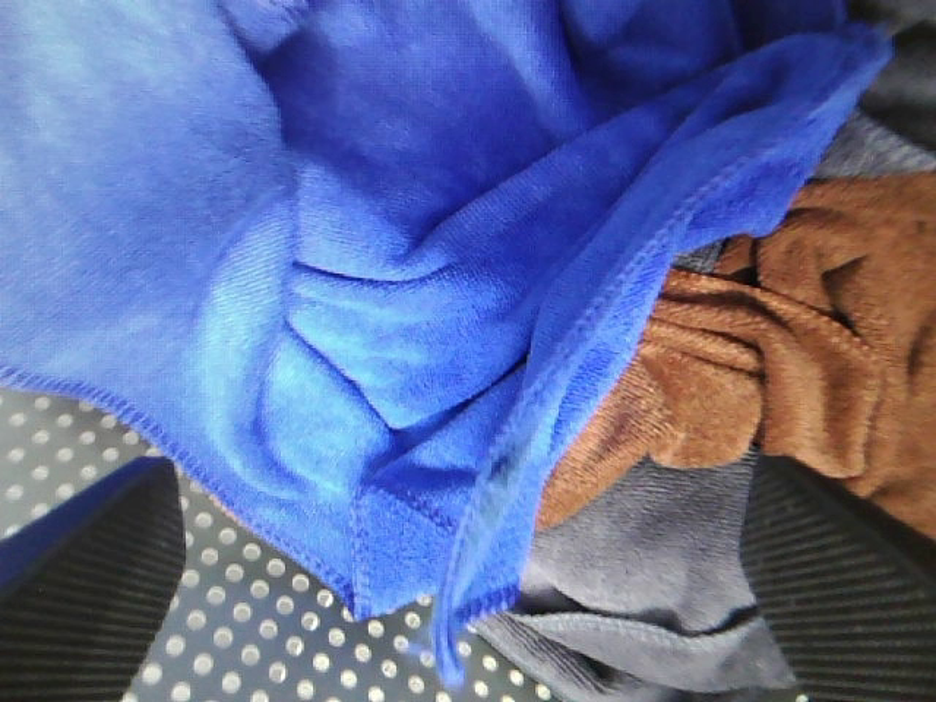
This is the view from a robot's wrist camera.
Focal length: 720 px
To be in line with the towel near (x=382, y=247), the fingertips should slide 2 cm to the left.
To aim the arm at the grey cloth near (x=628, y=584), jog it 5 cm to the right and 8 cm down.
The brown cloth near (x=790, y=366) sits 11 cm from the gripper's fingertips.
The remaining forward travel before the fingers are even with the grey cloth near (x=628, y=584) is 7 cm.
